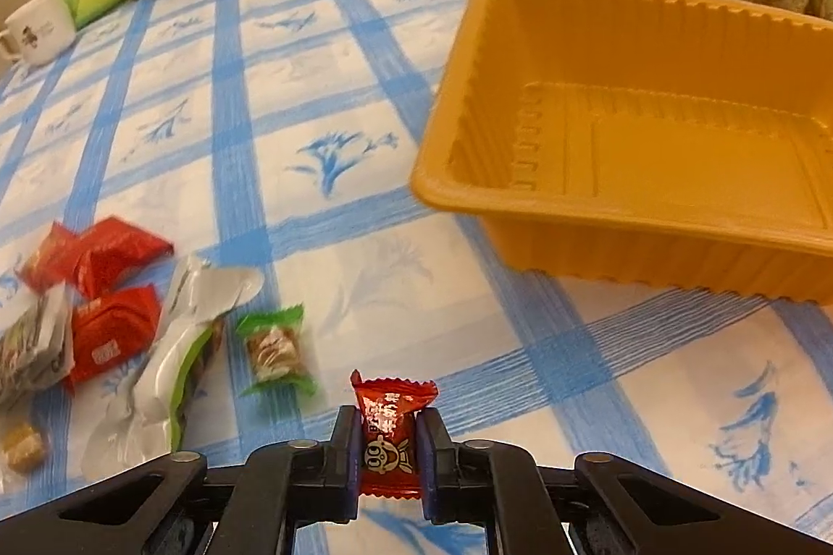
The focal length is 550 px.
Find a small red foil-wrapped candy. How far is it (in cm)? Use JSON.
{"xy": [389, 438], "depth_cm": 12.0}
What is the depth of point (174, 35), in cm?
50.2
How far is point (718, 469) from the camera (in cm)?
16.7
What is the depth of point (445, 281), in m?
0.242
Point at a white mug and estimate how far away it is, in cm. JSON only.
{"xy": [38, 30], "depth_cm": 53.4}
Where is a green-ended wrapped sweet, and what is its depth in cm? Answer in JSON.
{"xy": [273, 351], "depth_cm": 21.9}
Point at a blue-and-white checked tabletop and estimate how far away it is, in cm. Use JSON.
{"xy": [259, 137], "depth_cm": 33.8}
